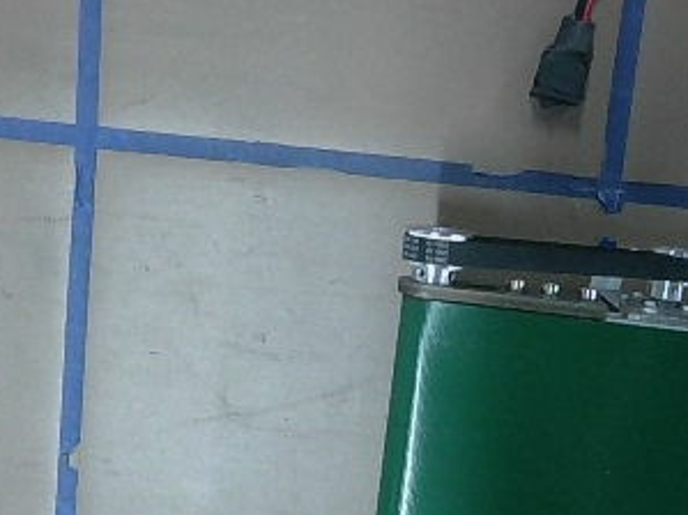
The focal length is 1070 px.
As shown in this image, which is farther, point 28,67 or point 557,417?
point 28,67

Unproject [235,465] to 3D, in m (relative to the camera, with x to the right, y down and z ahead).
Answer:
(-0.052, 0.100, 0.509)

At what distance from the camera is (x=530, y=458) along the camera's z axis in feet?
1.386

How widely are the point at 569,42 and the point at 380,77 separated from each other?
0.273 ft

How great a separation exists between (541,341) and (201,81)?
193 mm

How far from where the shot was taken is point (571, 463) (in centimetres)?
42.2

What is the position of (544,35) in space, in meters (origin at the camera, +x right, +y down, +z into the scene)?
(0.088, -0.097, 0.473)

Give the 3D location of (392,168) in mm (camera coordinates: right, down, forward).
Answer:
(22, -40, 485)

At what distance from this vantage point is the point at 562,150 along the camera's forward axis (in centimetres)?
47.9

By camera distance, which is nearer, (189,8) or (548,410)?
(548,410)

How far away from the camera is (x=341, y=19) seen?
478 mm

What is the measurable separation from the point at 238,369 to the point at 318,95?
0.435ft

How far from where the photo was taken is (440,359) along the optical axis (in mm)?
420

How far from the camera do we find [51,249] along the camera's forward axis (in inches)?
19.71

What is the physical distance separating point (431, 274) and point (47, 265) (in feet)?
0.628

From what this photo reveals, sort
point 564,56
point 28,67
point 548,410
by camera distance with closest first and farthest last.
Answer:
point 548,410, point 564,56, point 28,67

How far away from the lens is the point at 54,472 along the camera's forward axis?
515 mm

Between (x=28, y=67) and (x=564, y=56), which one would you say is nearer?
(x=564, y=56)

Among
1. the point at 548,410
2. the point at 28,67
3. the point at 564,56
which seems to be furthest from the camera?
the point at 28,67

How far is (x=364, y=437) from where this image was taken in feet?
1.651

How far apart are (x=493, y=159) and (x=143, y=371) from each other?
0.191 m

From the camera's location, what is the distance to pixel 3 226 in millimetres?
501

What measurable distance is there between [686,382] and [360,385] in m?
0.153
